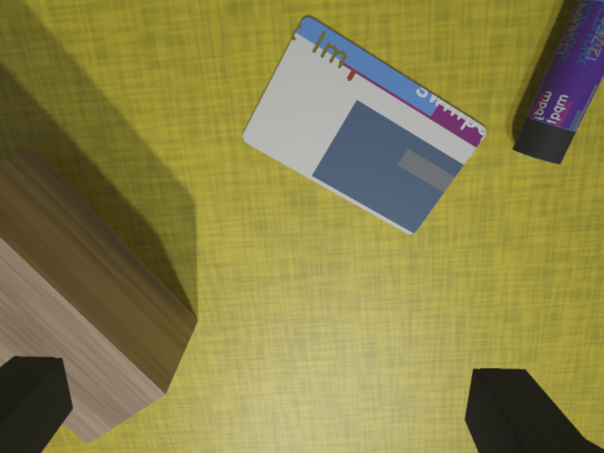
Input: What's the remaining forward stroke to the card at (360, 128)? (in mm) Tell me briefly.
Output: Still 105 millimetres.
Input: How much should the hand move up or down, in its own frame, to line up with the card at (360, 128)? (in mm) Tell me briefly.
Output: A correction of 42 millimetres up.
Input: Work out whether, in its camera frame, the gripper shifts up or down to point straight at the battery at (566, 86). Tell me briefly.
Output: Looks like up.
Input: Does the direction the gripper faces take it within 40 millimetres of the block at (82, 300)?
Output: No.
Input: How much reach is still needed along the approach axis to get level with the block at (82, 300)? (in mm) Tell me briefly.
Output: 61 millimetres ahead.
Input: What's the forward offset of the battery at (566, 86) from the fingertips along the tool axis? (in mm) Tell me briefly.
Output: 90 millimetres from the fingertips.
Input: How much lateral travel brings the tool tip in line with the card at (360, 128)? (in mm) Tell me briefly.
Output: 28 millimetres to the right, roughly.
